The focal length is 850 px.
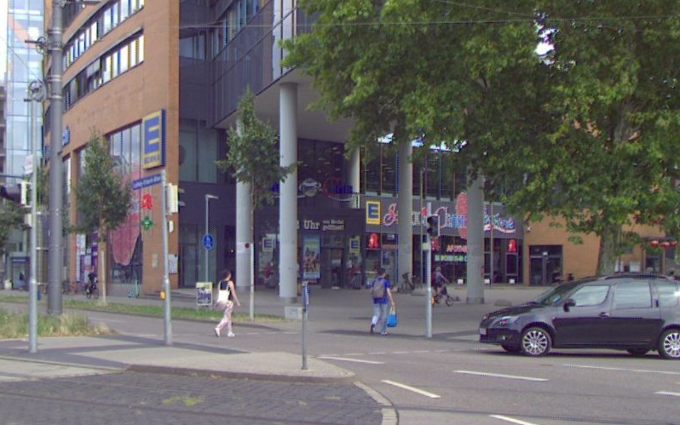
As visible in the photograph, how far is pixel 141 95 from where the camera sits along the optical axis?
163 feet

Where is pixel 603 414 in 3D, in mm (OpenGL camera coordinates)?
(2786, -2104, -9655)

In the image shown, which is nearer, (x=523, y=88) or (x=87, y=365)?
(x=87, y=365)

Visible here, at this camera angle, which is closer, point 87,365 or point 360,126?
point 87,365

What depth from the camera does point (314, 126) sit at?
2046 inches

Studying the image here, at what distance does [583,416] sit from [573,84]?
55.4ft

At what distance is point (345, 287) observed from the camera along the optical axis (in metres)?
49.2

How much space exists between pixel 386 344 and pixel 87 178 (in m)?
22.2

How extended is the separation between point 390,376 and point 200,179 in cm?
4033

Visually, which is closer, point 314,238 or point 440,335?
point 440,335

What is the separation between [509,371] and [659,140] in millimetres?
14009

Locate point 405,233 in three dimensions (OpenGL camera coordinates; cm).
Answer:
(352, -121, -4944)

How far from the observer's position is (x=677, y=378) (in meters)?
12.9

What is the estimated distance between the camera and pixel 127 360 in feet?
43.9

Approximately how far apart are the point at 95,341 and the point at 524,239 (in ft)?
188

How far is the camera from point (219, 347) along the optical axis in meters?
16.0

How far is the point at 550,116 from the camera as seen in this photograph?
27764 mm

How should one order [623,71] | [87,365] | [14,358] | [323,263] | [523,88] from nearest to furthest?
[87,365] < [14,358] < [623,71] < [523,88] < [323,263]

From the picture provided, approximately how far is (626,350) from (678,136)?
892 cm

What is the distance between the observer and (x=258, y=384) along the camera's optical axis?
11.1m

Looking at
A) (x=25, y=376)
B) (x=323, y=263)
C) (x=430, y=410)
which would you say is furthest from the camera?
(x=323, y=263)

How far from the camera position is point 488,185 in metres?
35.7

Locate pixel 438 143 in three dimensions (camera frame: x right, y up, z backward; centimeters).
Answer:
(286, 199, -2668)
